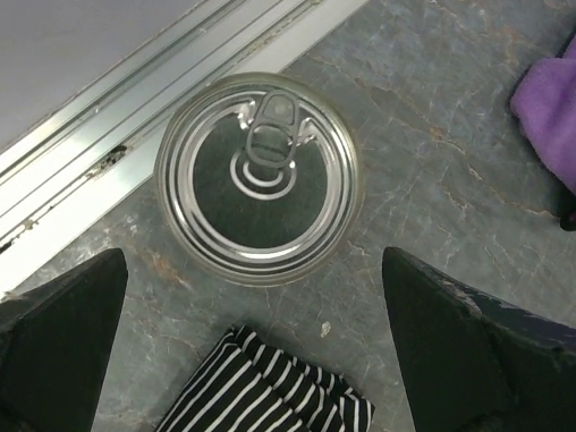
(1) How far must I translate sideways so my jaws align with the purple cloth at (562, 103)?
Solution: Right by 20.8 centimetres
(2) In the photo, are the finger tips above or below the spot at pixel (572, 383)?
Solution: Above
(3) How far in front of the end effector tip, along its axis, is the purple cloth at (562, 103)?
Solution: About 15.5 centimetres
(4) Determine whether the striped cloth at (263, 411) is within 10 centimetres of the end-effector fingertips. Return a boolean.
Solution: False
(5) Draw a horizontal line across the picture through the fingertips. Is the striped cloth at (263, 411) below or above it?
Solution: Below
